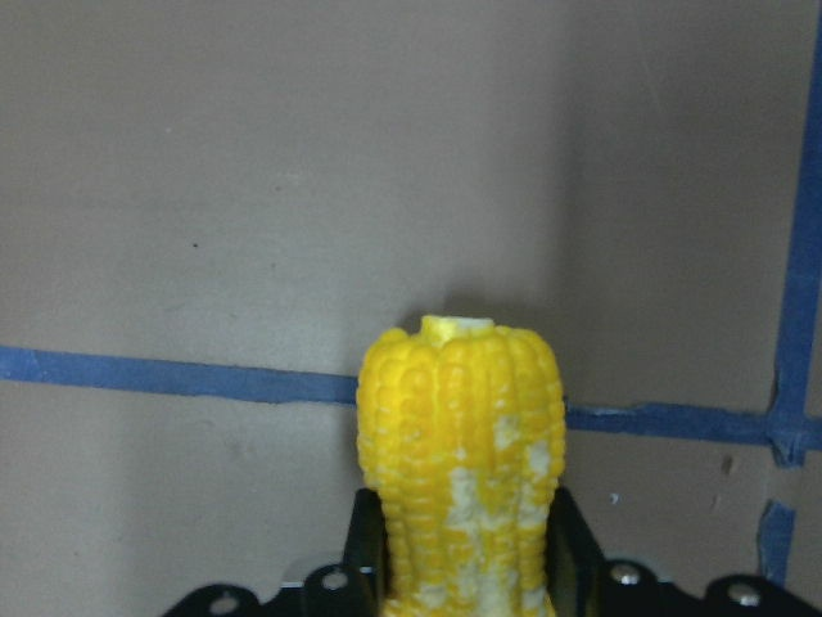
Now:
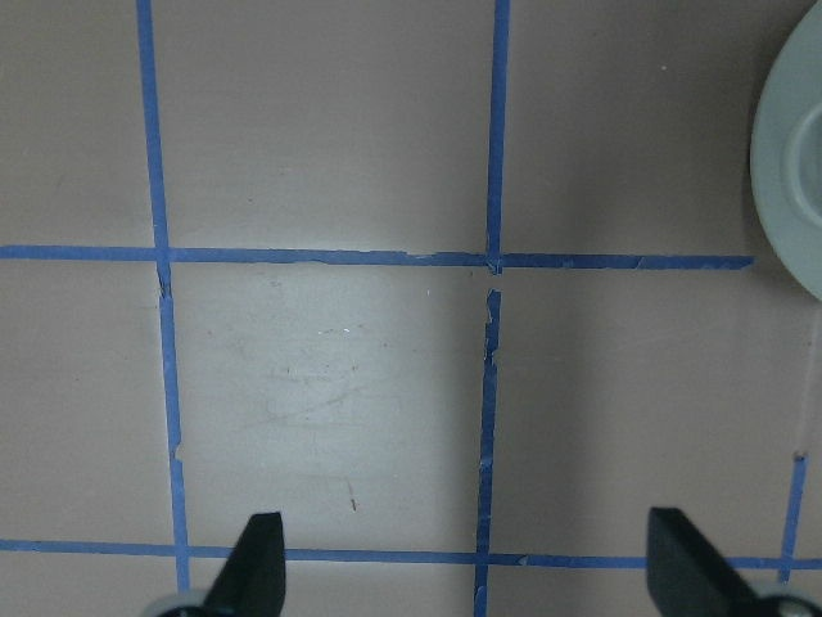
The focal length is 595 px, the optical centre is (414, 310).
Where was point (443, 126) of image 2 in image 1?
[691, 92]
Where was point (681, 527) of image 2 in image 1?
on the gripper
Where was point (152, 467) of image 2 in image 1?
out of view
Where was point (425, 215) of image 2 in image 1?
[625, 309]
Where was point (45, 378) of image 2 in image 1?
out of view
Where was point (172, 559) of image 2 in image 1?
out of view
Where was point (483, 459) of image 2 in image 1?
out of view
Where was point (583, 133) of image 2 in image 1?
out of view
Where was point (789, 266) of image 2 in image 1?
out of view
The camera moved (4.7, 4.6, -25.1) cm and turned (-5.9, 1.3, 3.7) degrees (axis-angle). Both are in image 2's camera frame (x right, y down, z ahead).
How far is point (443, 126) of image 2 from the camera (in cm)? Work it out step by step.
In image 1: (691, 92)
Lens distortion: small
Without the rotation = (691, 92) rotated by (5.9, -1.3, -3.7) degrees = (670, 4)
Disparity in x = 670 - 443 = 227 px
Pixels from centre = 670 - 414 = 256 px
Depth = (focal length * move right - pixels from centre * move ahead) / disparity = (595 * 4.7 - 256 * (-25.1)) / 227 = (2796.5 - (-6425.6)) / 227 = 9222.1 / 227 = 40.6 cm
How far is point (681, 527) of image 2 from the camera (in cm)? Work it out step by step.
In image 1: it moves with the camera, so can't triangulate
Depth: about 13.2 cm
